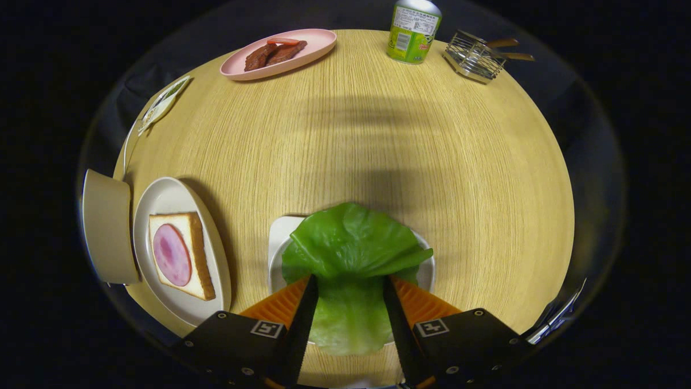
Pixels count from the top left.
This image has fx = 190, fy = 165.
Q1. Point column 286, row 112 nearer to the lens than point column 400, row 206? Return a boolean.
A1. False

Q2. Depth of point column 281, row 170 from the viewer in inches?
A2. 6.9

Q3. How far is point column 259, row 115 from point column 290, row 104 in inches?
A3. 1.6

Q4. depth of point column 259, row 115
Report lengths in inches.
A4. 7.7

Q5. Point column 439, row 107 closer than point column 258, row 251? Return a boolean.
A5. False

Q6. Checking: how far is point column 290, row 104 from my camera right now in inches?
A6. 7.8

